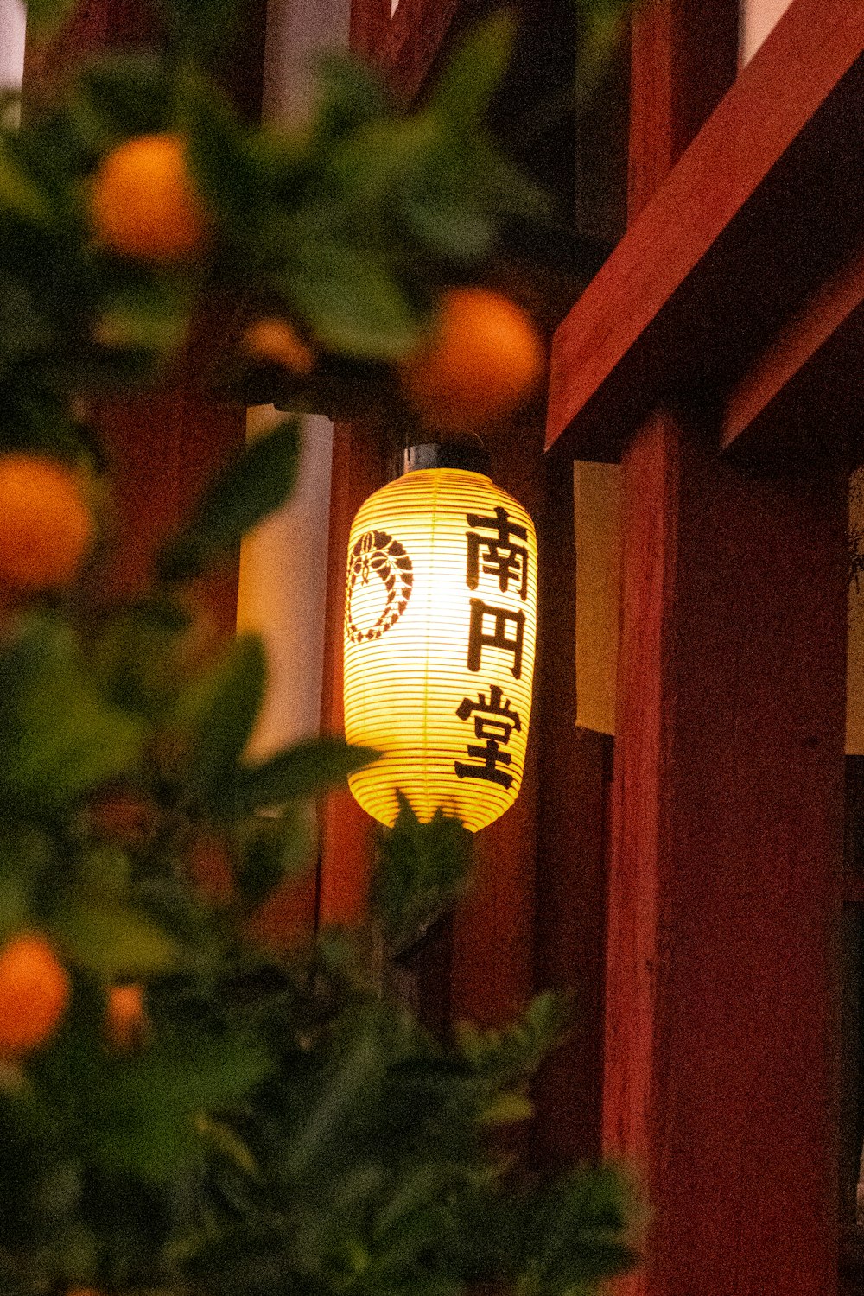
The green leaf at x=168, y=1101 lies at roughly 1.070 m from the camera.
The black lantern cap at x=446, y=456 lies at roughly 2.712 m from the camera.
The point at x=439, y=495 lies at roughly 2.661 m from the camera.
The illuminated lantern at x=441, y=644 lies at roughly 2.621 m from the camera.
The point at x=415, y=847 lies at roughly 1.257 m from the camera.
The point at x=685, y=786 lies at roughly 2.197 m from the camera.
